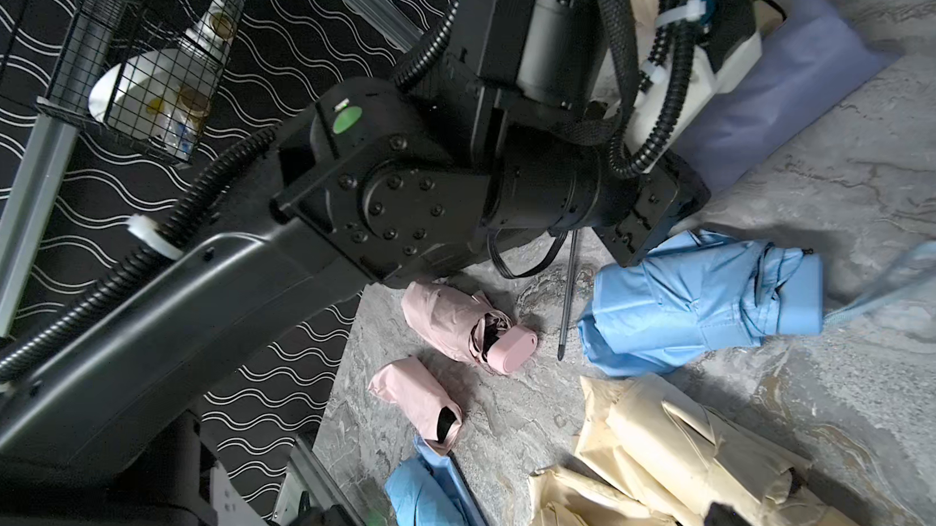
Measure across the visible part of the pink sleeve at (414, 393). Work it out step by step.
Real size: about 13.0 cm
Edge pixels: (384, 366), (459, 435)
Size in the image = sqrt((459 - 384)^2 + (435 - 366)^2) = 102 px
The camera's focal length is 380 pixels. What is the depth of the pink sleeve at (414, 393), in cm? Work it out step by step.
Distance = focal length * real size / size in the image = 380 * 13.0 / 102 = 48.4 cm
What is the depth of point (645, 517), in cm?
30.0
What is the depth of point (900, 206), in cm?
25.0
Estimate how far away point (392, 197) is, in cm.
15.5
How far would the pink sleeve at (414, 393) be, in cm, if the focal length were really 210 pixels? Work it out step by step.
Distance = focal length * real size / size in the image = 210 * 13.0 / 102 = 26.8 cm
